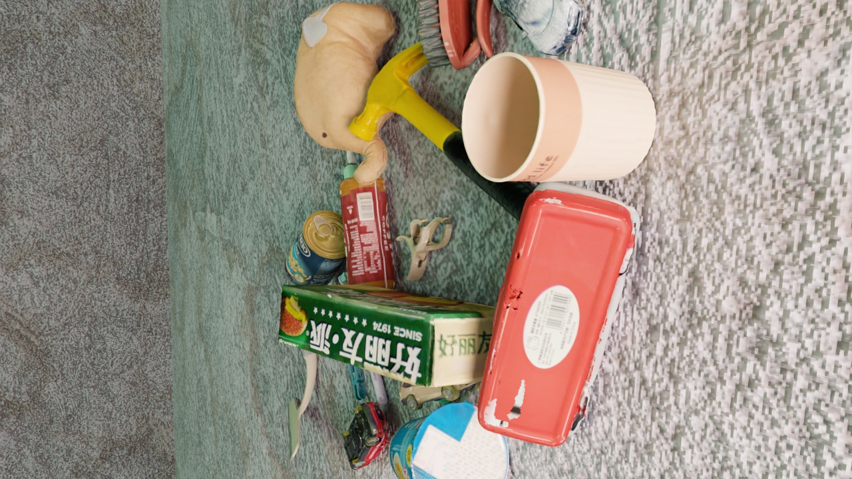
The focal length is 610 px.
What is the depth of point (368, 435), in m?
0.769
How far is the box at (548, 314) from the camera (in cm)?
46.3
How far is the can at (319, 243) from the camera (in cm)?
87.1
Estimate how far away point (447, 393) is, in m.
0.581
